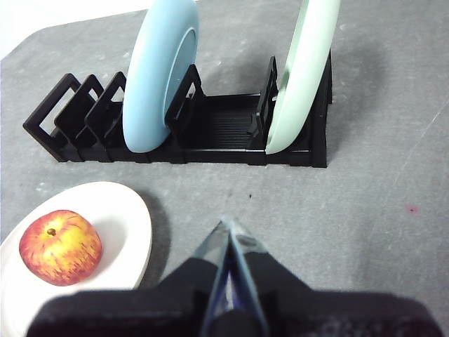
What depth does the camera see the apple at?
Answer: Estimated at 0.306 m.
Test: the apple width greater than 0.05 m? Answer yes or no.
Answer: Yes.
